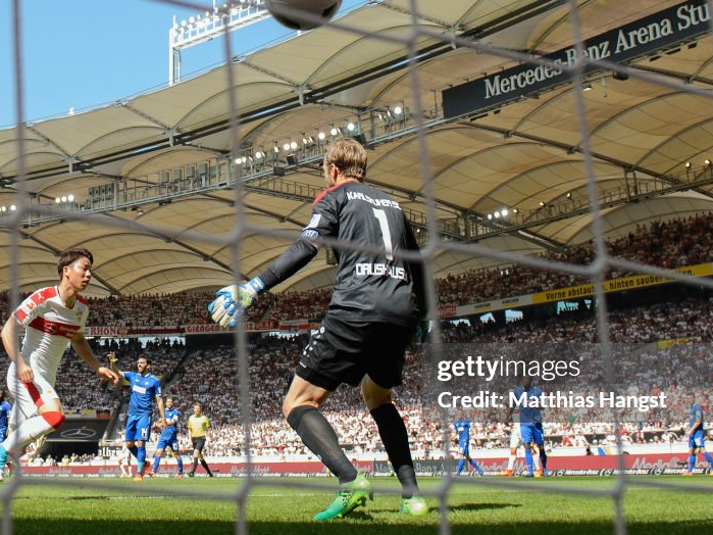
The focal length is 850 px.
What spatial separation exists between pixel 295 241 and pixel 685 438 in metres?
14.2

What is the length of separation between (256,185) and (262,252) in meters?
6.36

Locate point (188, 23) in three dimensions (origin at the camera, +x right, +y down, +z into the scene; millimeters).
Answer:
(-10056, -14534, 50599)

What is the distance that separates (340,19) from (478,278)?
15965 mm

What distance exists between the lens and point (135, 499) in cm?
657

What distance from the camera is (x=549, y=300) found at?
97.1ft

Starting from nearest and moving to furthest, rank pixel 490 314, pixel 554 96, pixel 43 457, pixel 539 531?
pixel 539 531
pixel 554 96
pixel 43 457
pixel 490 314

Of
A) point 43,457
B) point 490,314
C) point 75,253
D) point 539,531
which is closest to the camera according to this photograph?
point 539,531

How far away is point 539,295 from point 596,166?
597 centimetres

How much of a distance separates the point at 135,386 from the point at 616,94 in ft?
45.2

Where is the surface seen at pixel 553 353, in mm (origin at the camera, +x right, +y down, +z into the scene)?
(5734, 2514, 25192)

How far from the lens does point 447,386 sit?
851 inches

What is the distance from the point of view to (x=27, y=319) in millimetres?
6399

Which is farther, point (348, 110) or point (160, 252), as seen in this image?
point (160, 252)

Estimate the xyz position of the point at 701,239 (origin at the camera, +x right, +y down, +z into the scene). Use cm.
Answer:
(1064, -87, 2687)

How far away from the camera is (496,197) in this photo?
27.8 metres

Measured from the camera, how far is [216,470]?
79.3ft

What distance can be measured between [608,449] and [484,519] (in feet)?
41.6

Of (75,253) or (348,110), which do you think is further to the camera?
(348,110)

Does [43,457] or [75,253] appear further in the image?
[43,457]

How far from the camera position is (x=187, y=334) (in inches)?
1462

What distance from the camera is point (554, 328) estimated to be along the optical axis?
29.5m

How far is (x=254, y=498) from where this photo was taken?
21.4ft
